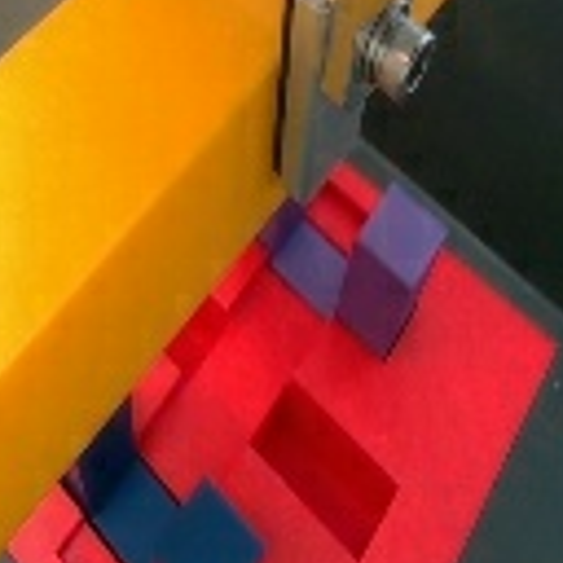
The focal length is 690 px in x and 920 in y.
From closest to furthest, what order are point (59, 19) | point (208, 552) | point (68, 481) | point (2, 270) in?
point (2, 270), point (59, 19), point (208, 552), point (68, 481)

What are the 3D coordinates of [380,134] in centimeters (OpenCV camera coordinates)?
(6.3, -7.2, 45.3)

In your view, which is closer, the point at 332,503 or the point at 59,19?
the point at 59,19

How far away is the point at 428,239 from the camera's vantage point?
1.025 feet

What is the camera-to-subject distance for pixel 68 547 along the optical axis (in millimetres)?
305

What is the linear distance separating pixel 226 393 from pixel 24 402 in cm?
24.5

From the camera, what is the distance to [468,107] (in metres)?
0.397

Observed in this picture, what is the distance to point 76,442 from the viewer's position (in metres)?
0.121

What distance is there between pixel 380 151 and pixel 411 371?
0.149 m

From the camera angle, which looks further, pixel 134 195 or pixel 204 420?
pixel 204 420

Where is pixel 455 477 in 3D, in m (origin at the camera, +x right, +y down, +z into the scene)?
(0.079, 0.067, 0.332)

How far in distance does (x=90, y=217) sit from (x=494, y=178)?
0.347 metres

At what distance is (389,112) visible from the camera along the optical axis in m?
0.437

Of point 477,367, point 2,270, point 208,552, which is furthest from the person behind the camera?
point 477,367

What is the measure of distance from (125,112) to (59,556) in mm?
229

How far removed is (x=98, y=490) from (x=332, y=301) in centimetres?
14.1

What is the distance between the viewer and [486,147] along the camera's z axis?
40.5 centimetres

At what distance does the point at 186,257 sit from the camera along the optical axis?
123mm

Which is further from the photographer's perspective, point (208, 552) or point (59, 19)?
point (208, 552)

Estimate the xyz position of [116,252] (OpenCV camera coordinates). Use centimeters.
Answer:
(-2.5, -0.3, 10.3)

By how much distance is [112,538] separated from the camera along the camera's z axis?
309 mm

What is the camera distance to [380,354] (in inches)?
13.62

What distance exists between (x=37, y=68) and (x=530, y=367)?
30.0cm
